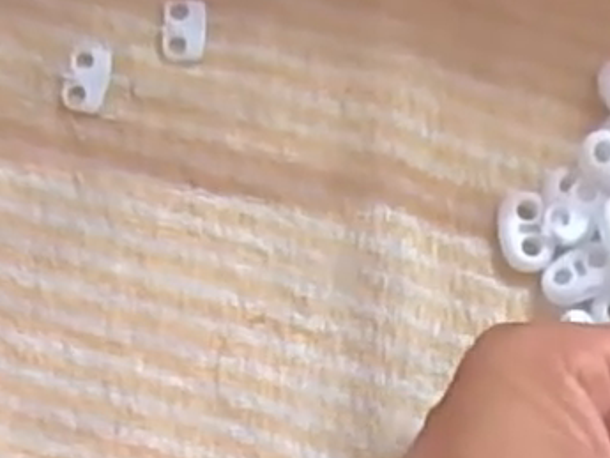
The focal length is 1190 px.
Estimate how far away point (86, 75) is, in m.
0.337
